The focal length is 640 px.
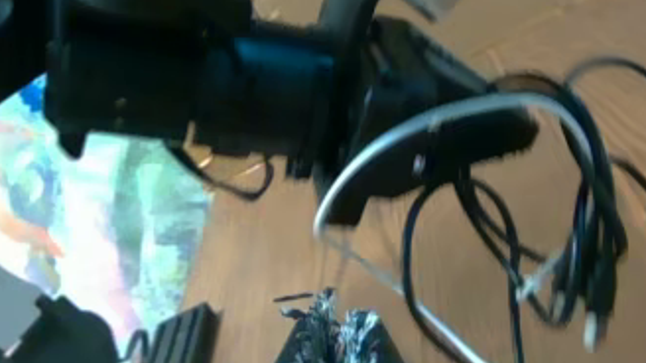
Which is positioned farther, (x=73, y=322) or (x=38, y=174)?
(x=38, y=174)

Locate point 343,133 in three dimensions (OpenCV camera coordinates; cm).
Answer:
(0.8, -1.9, 25.2)

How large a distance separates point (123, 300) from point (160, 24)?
977mm

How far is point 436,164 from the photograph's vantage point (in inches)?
10.83

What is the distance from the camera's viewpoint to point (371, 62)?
0.791ft

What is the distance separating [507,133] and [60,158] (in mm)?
874

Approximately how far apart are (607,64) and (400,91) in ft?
1.775

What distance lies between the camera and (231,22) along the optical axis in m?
0.231

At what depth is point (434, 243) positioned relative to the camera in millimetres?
583

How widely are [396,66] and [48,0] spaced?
0.420 feet

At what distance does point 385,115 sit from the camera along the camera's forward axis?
22.7cm

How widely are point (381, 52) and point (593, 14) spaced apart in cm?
68.2

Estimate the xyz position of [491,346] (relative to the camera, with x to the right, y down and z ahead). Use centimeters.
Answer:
(11.6, 11.2, 44.8)

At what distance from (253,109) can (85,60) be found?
2.44 inches

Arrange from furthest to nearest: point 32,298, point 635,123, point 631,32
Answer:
point 631,32 > point 635,123 > point 32,298

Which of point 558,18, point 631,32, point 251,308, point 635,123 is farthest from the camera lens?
point 558,18

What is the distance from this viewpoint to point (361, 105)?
0.230 metres

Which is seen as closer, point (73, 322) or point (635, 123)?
point (73, 322)

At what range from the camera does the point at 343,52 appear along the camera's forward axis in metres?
0.248

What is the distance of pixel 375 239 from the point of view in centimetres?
64.1

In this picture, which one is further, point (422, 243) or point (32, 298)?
point (422, 243)

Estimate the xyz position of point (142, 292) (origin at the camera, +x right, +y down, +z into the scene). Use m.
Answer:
(-0.308, 0.189, 1.111)

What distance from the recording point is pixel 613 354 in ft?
1.284
